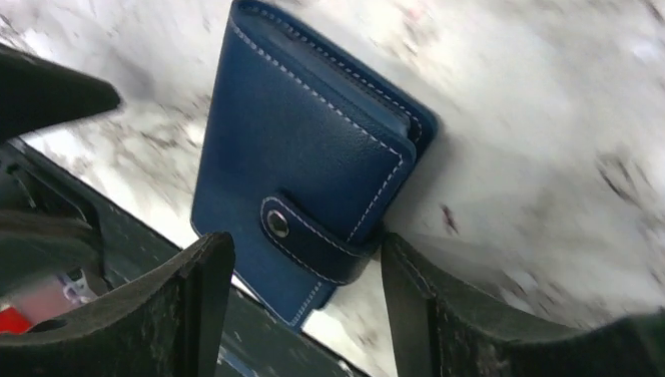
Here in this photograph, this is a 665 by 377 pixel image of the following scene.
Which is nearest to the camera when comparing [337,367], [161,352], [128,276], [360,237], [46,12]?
[161,352]

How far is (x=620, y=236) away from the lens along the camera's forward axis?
107 mm

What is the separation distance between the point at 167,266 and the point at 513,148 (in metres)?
0.09

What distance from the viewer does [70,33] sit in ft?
0.75

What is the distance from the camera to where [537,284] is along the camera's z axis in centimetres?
12.6

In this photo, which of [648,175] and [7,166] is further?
[7,166]

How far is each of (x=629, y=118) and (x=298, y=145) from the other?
8.4 centimetres

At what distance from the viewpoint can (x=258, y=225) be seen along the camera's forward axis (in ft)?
0.52

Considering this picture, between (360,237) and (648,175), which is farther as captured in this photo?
(360,237)

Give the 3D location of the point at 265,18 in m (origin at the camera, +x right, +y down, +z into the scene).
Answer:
(-0.021, -0.054, 0.137)

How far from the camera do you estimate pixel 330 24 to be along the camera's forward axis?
0.13 m

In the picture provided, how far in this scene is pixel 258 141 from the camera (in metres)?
0.14

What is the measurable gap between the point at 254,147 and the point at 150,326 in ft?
0.25

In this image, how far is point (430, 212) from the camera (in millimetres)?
137

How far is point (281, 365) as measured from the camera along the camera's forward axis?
0.23m

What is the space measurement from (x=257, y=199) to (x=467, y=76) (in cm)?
8.1

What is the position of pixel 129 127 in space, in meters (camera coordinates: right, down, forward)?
(-0.109, -0.033, 0.230)

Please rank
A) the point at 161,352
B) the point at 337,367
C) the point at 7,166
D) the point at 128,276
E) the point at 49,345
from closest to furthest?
1. the point at 49,345
2. the point at 161,352
3. the point at 337,367
4. the point at 128,276
5. the point at 7,166

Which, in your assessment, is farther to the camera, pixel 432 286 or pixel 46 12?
pixel 46 12

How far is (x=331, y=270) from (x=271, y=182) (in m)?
0.04

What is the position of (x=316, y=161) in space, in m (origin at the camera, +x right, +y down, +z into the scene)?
(-0.005, -0.008, 0.131)

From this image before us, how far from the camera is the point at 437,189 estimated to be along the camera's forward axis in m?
0.13

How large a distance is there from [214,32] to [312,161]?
0.07m
